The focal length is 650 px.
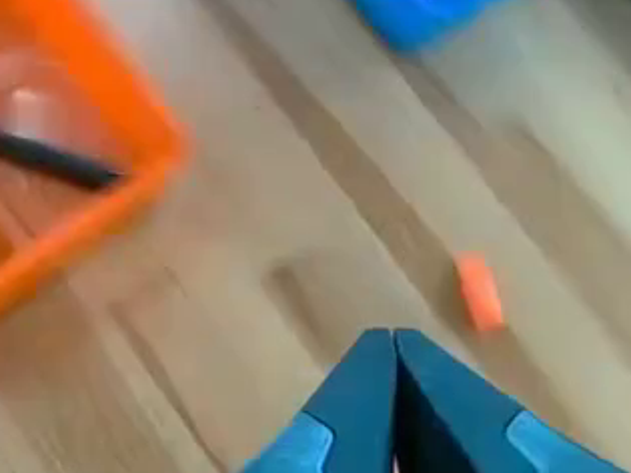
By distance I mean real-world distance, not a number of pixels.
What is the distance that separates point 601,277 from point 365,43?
0.122 m

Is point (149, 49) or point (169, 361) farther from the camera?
point (149, 49)

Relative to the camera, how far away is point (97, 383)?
0.216 m

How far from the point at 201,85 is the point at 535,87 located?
0.125m

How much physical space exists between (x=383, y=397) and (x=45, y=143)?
0.189 m

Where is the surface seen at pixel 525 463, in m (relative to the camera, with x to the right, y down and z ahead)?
(0.020, 0.022, 0.061)

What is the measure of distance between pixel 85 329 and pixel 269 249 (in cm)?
6.7

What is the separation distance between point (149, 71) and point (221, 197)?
55 mm

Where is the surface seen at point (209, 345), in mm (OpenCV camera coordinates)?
(-35, 37, 220)

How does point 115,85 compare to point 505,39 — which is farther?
point 505,39

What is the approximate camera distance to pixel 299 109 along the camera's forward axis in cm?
23.8

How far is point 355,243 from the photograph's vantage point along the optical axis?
0.750ft

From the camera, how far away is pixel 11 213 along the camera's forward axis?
8.88 inches

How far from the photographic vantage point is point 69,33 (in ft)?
0.723

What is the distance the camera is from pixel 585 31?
0.249 m

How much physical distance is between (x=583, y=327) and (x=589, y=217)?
41 mm

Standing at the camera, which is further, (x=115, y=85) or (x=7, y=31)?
(x=7, y=31)

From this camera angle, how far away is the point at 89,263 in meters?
0.224

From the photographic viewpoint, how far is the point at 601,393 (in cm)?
22.1

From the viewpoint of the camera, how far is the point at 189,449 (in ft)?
0.697

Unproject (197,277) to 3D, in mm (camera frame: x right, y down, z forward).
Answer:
(-40, 14, 224)
